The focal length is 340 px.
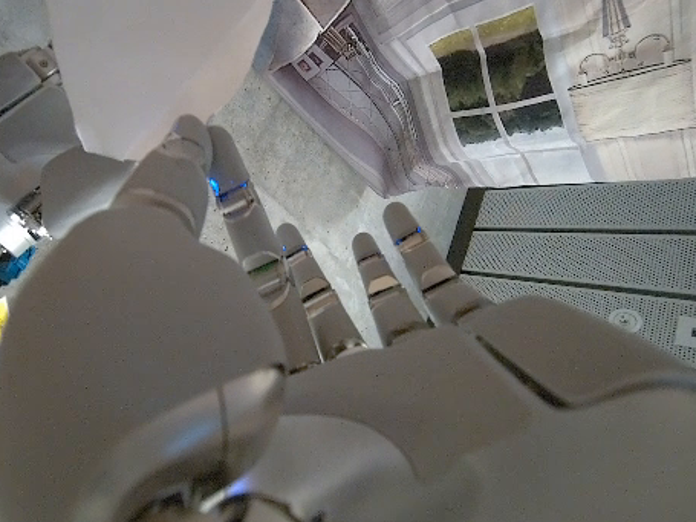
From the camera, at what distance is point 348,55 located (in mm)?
676

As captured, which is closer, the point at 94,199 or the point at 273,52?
the point at 94,199

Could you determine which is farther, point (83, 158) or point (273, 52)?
point (273, 52)

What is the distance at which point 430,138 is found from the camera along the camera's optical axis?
2.443ft

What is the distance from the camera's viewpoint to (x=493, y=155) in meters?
0.718

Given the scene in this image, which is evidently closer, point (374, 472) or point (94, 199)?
point (374, 472)

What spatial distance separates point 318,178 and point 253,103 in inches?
10.71

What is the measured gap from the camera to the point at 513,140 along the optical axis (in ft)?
2.137

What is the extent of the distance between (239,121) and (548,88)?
0.603m

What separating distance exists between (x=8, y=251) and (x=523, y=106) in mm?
656

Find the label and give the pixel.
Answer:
(159, 66)

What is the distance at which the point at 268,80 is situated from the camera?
30.96 inches

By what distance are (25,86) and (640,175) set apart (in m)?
0.803

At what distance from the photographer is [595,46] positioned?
0.482 meters

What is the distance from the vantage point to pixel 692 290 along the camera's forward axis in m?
1.144

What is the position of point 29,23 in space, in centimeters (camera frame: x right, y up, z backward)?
(-53.4, 36.8, -49.5)

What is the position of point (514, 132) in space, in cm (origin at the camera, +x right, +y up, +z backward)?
(27.1, 19.8, -63.3)

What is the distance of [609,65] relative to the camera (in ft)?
1.621
